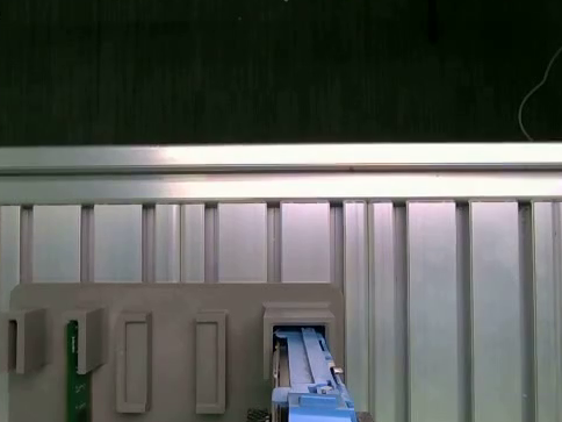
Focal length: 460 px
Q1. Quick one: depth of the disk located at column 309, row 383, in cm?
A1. 16.0 cm

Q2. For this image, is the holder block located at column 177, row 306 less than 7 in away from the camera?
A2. No

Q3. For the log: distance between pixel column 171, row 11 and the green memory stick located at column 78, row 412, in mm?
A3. 1061 mm

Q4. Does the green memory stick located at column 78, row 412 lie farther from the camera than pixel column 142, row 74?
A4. No

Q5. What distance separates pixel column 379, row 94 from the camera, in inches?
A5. 43.5 in

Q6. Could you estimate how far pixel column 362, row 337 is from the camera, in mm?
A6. 285 mm

